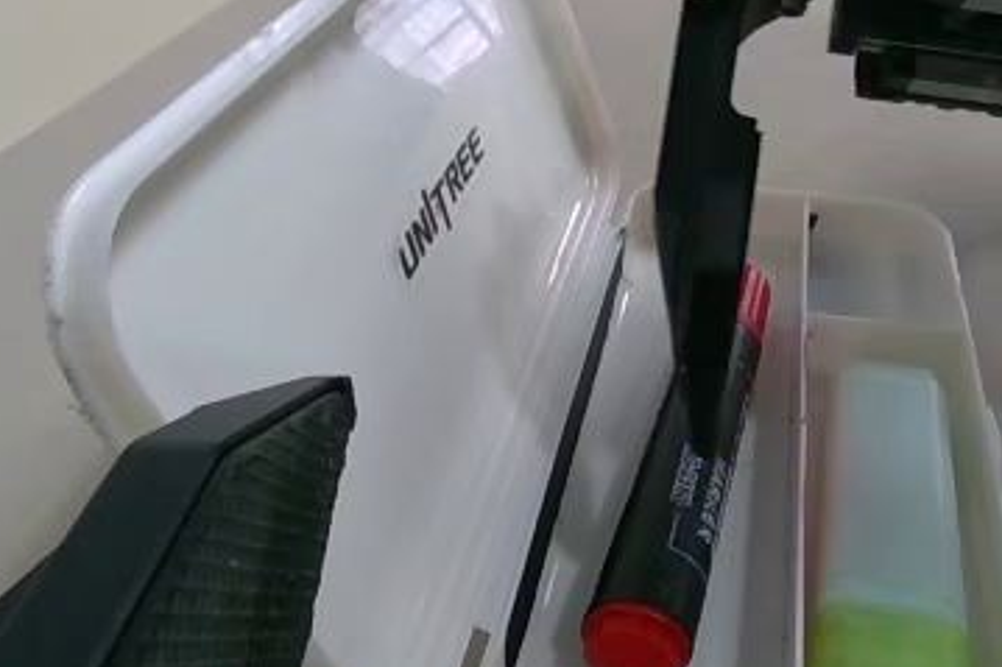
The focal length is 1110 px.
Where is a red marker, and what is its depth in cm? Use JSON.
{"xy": [643, 612], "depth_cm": 17.4}
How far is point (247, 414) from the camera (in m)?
0.086
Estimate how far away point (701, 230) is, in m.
0.183
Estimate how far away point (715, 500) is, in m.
0.200
